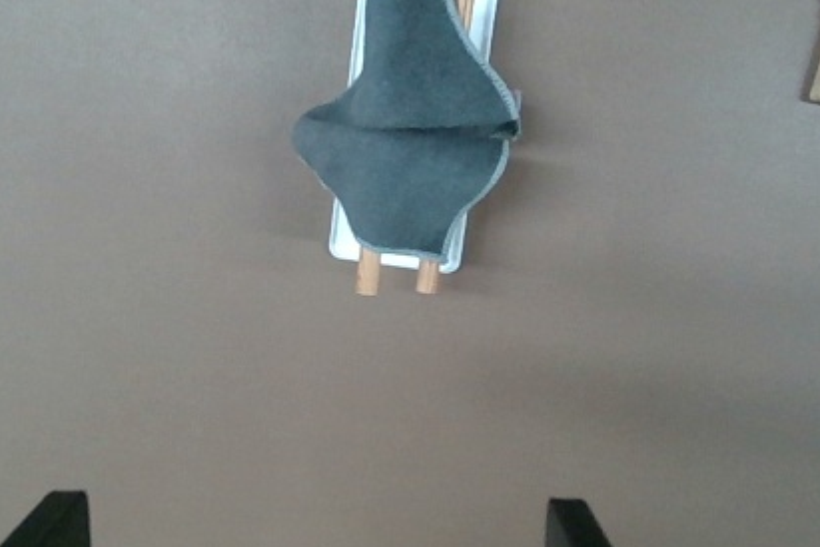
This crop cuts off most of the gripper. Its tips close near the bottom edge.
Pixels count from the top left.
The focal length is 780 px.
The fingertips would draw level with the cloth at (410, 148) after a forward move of 339 millimetres.
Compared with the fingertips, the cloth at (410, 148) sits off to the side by 36 millimetres to the right.
